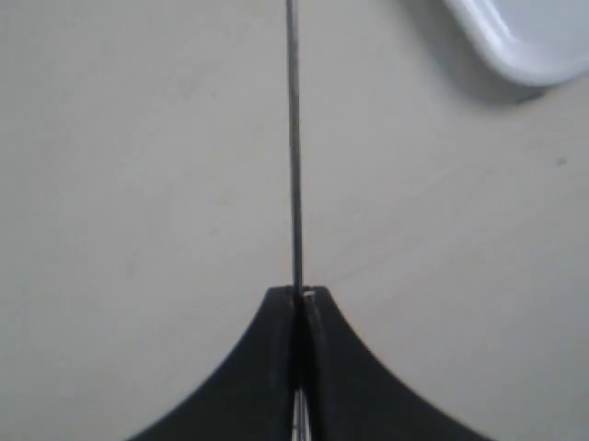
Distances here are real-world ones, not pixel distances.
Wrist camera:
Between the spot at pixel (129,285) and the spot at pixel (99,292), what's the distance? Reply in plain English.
A string stretched from the spot at pixel (129,285) to the spot at pixel (99,292) would measure 1.7 cm.
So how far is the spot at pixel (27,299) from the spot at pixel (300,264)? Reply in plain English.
As the crow flies, the spot at pixel (27,299) to the spot at pixel (300,264) is 14.8 cm.
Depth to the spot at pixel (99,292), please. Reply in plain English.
From the look of it, the spot at pixel (99,292) is 23.8 cm from the camera.
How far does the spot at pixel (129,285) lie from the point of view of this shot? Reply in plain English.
The distance from the camera to the spot at pixel (129,285) is 23.6 cm.
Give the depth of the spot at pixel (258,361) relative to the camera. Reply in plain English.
Measured from the camera, the spot at pixel (258,361) is 8.1 cm away.
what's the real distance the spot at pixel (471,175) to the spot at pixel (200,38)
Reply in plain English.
Measured point to point, the spot at pixel (471,175) and the spot at pixel (200,38) are 14.7 cm apart.
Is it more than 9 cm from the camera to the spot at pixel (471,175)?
yep
